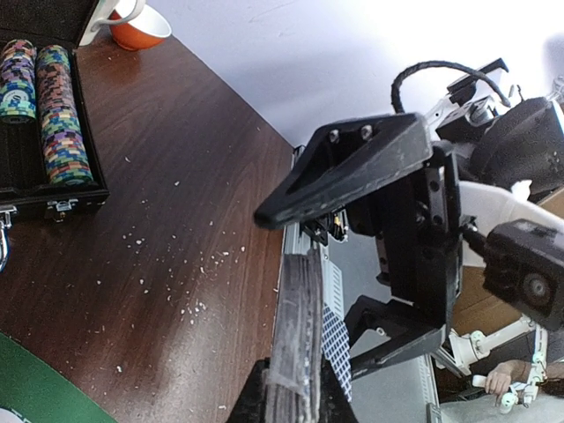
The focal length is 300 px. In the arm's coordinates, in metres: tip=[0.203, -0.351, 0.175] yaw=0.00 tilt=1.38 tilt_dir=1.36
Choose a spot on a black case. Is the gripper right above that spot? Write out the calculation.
Black case: at (38, 204)
Where the gripper would land: (133, 406)
Offset right in the image ≈ -0.134 m
Offset up in the image ≈ 0.094 m
Image right, in the arm's axes = (cos(yaw), sin(yaw)) = (cos(0.00), sin(0.00)) = (1.000, 0.000)
Image up, in the arm's axes = (-sin(yaw), cos(yaw)) = (0.000, 1.000)
Move = offset right × image right + offset up × image up = -0.134 × (1.000, 0.000) + 0.094 × (0.000, 1.000) = (-0.134, 0.094) m
New position = tip + move = (0.203, -0.351) + (-0.134, 0.094) = (0.069, -0.257) m
Length of the move = √((-0.134)² + 0.094²) = 0.164 m
Lined up (within 0.02 m)? 0.164 ≥ 0.02, so no
